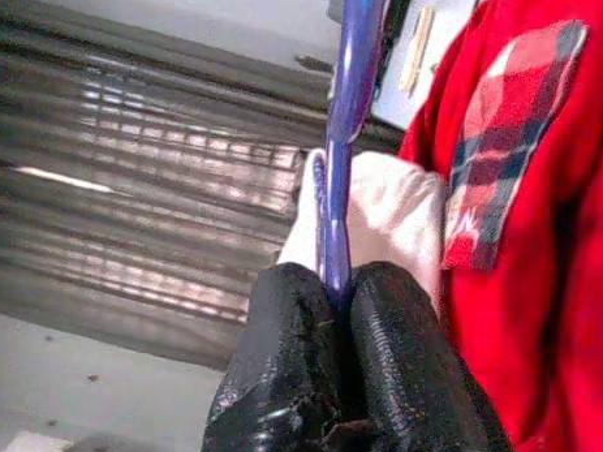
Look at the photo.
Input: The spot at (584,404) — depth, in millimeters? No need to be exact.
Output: ~143 millimeters
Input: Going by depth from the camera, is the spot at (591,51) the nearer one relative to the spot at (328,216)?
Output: no
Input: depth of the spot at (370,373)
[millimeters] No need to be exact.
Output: ~68 millimeters
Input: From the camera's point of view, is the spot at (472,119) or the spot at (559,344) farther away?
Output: the spot at (472,119)
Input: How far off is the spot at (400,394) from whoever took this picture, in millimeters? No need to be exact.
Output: ~63 millimeters
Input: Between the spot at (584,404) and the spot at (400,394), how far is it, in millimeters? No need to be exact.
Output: ~107 millimeters
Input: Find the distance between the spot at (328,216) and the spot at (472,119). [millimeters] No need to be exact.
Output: ~157 millimeters
